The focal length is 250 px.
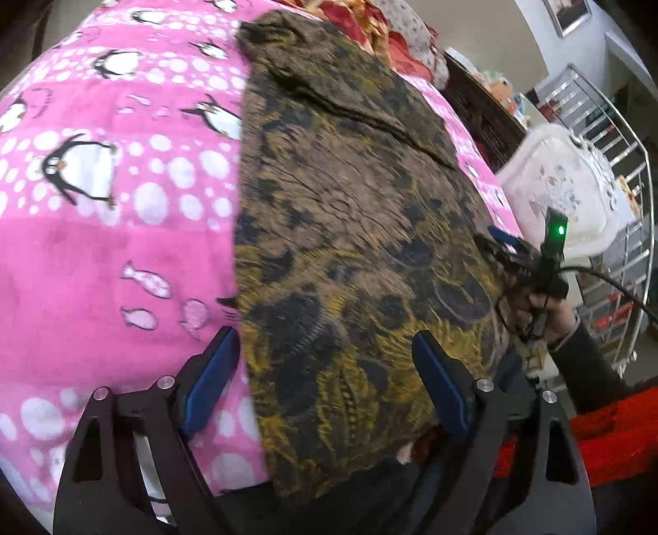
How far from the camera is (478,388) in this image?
0.066 meters

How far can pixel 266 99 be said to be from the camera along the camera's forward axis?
0.588ft

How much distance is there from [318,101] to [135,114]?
0.176 m

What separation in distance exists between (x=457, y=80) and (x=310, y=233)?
161.3 centimetres

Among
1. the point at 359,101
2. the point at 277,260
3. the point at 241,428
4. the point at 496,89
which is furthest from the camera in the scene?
the point at 496,89

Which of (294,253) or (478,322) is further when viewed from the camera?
(478,322)

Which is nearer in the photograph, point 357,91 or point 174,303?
point 174,303

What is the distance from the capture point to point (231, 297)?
0.363ft

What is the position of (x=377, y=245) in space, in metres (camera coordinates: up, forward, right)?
(0.017, 0.180, 0.037)

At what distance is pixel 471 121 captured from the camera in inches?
42.20

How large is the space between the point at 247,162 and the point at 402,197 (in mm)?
149

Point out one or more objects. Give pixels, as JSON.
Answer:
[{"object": "white cushioned chair", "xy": [564, 185]}, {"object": "metal rack", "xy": [617, 124]}]

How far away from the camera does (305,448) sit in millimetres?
100

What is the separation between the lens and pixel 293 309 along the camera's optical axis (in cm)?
12.5

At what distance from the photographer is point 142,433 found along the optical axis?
2.02 inches

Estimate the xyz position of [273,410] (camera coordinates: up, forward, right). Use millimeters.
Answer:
(-64, 100, -24)

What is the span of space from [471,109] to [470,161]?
962mm

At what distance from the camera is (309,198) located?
16.2 cm
